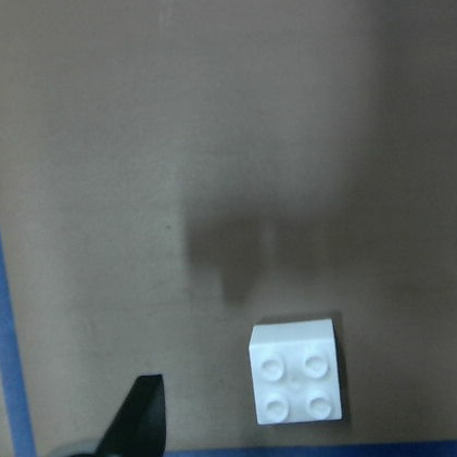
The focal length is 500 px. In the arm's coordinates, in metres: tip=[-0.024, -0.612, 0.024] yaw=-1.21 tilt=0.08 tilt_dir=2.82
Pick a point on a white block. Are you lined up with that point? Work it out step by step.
White block: at (292, 354)
Spot straight below the gripper: (319, 348)
Error right in the picture ≈ -0.010 m
Error up in the picture ≈ -0.003 m
Picture right, in the arm's axes = (cos(yaw), sin(yaw)) = (cos(-1.21), sin(-1.21)) = (0.353, -0.936)
Picture up, in the arm's axes = (-sin(yaw), cos(yaw)) = (0.936, 0.353)
Move = error right * picture right + error up * picture up = -0.010 * (0.353, -0.936) + (-0.003) * (0.936, 0.353) = (-0.006, 0.008) m
Target = tip + move = (-0.024, -0.612) + (-0.006, 0.008) = (-0.030, -0.604) m
Length of the move = sqrt((-0.006)^2 + 0.008^2) = 0.010 m
Lined up (within 0.02 m)? 0.010 < 0.02, so yes
